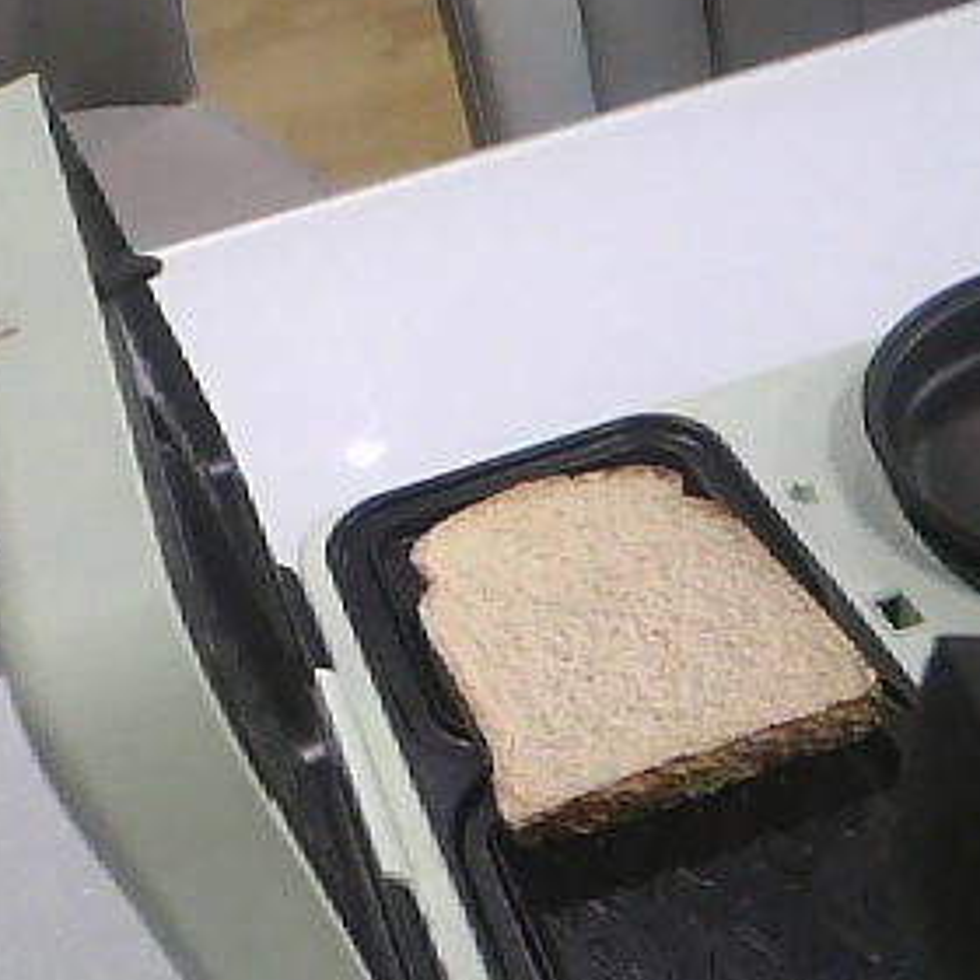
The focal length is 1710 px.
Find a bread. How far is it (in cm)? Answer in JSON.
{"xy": [635, 656], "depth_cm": 47.6}
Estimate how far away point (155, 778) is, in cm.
26.9
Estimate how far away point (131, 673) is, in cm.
26.9
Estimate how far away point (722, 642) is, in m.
0.47
